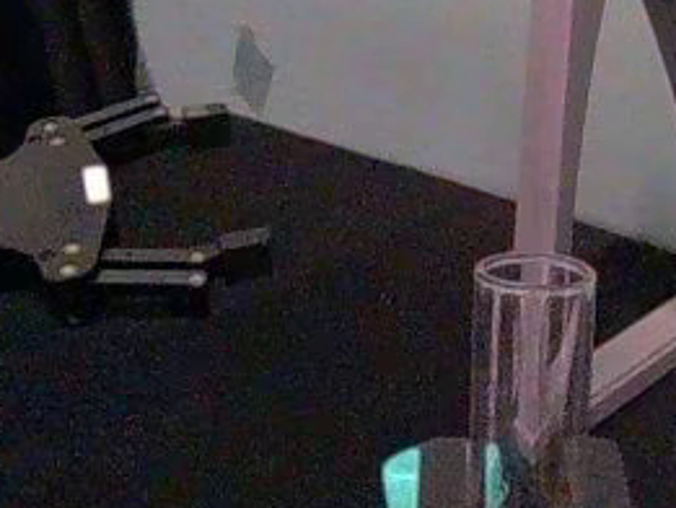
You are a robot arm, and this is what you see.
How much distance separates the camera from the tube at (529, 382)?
About 0.137 m

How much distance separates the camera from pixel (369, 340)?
About 0.521 m

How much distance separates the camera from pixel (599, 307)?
About 0.507 m

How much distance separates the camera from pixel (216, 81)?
About 0.932 m

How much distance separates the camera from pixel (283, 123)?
About 0.864 m

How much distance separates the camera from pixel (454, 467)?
About 0.152 m

